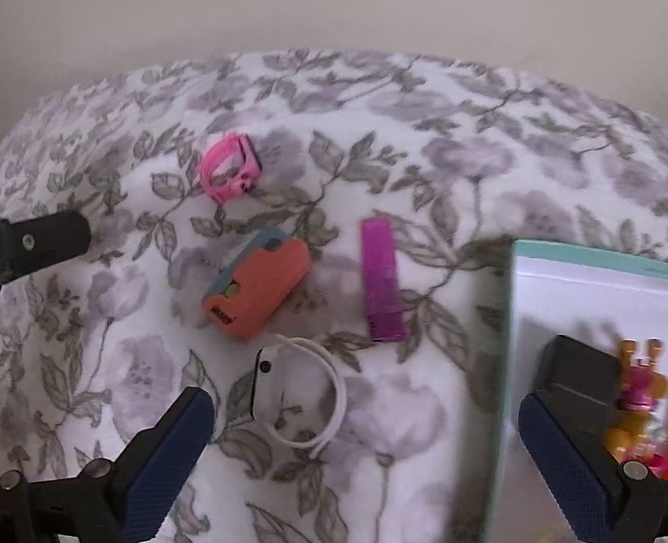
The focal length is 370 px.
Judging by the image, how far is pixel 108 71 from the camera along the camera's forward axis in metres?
0.49

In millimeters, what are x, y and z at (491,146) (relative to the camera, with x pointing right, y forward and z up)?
(123, 262, 100)

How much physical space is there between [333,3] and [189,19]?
206 millimetres

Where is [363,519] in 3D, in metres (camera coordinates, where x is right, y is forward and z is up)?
(0.013, 0.158, -0.127)

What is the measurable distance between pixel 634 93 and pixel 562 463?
0.43 m

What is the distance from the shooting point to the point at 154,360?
219mm

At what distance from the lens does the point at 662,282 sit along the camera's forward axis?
0.573 ft

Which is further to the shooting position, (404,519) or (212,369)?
(212,369)

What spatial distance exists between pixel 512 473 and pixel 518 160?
0.22 m

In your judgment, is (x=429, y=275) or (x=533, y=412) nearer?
(x=533, y=412)

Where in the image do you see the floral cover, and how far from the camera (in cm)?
(357, 490), 16.7 cm

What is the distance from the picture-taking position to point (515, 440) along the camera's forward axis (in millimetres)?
162

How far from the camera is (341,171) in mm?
267

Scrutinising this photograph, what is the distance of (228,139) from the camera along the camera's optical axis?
28.9cm

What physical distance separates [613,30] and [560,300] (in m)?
0.31

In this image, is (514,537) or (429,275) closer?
(514,537)

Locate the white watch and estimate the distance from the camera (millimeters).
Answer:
(297, 397), 196 millimeters

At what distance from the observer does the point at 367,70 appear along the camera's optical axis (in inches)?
13.18

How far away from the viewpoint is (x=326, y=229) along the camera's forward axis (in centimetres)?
24.7
